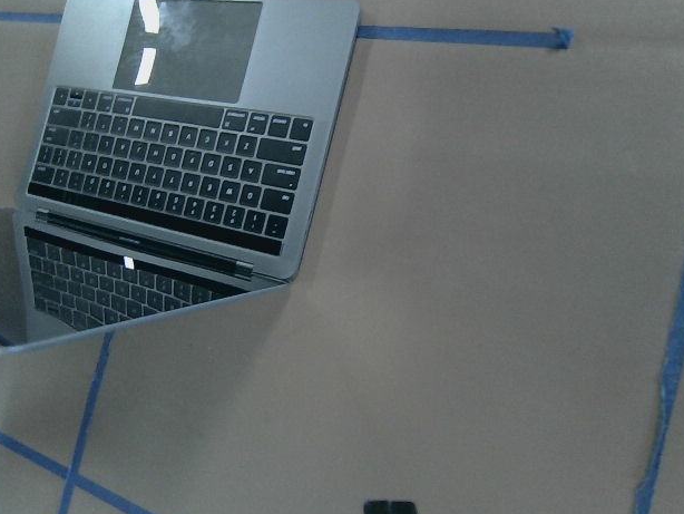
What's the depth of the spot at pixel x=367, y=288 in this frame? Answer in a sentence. Seen from the camera, the spot at pixel x=367, y=288 lies at a depth of 35.5 centimeters.
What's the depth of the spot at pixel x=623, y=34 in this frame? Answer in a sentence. Seen from the camera, the spot at pixel x=623, y=34 lies at a depth of 31.5 centimeters.
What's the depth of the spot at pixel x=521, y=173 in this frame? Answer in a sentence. Seen from the camera, the spot at pixel x=521, y=173 lies at a depth of 32.7 centimeters.
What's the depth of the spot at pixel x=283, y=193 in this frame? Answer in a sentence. Seen from the camera, the spot at pixel x=283, y=193 lies at a depth of 38.0 centimeters.
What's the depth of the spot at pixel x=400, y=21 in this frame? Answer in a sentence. Seen from the camera, the spot at pixel x=400, y=21 lies at a depth of 37.1 centimeters.
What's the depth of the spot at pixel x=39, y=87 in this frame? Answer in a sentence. Seen from the camera, the spot at pixel x=39, y=87 lies at a depth of 50.5 centimeters.
